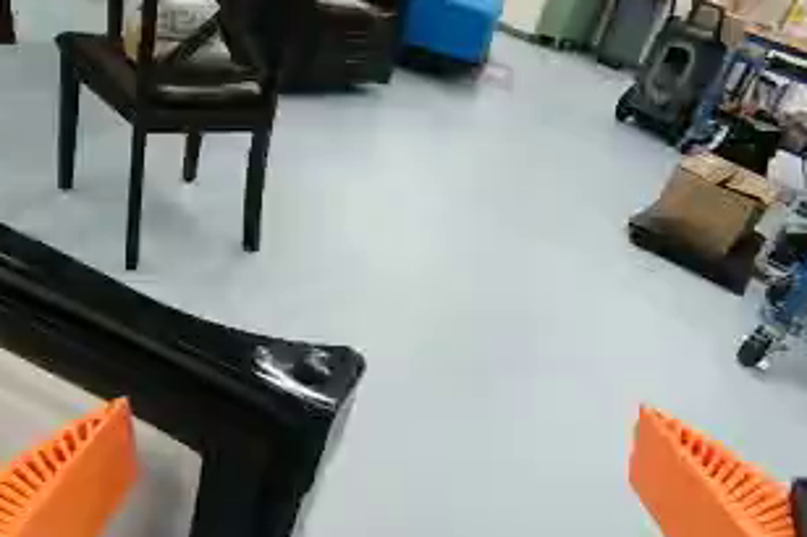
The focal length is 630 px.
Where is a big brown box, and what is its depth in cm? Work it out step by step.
Position in the image: (713, 200)
Endpoints: (671, 177), (751, 227)
Apparent size = √((751 - 671)² + (227 - 177)²) = 94 px
True size ≈ 37.6 cm
Depth = focal length × true size / apparent size = 630 × 37.6 / 94 = 252.0 cm
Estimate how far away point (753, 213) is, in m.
2.564
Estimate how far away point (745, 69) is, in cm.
417.1
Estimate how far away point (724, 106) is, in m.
4.132
